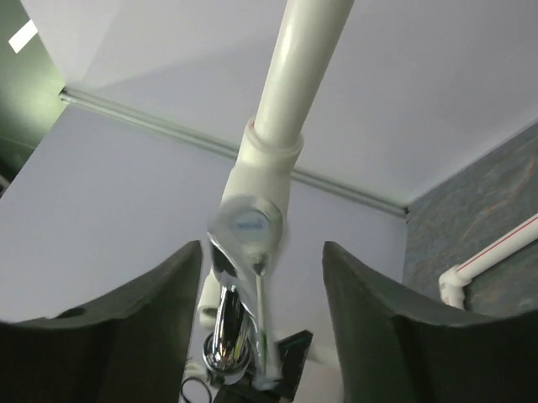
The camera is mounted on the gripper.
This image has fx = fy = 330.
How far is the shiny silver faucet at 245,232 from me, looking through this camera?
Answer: 6.7 inches
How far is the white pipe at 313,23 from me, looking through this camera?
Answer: 5.0 inches
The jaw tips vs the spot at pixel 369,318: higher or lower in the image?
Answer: higher
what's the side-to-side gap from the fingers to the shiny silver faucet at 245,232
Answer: 0.4 inches to the left
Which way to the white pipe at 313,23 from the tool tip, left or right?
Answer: right
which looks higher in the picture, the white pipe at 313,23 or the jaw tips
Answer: the white pipe at 313,23
